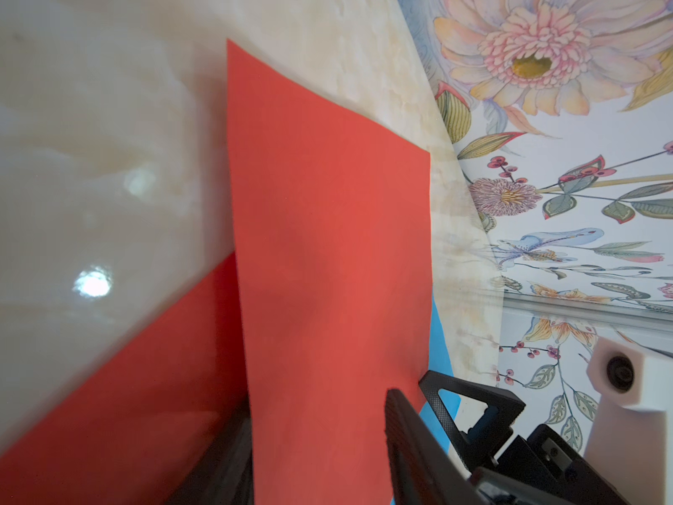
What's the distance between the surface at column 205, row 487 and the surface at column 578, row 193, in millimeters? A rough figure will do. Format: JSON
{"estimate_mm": 387}
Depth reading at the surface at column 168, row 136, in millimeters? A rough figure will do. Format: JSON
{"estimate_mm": 70}
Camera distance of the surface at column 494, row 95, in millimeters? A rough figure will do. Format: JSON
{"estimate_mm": 222}
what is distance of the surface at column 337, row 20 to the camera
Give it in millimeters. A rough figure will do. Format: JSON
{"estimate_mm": 124}
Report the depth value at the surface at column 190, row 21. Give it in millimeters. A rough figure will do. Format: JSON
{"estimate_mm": 73}
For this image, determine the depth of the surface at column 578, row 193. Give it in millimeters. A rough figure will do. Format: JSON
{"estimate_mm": 305}
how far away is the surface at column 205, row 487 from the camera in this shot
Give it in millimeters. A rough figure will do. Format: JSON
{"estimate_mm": 59}
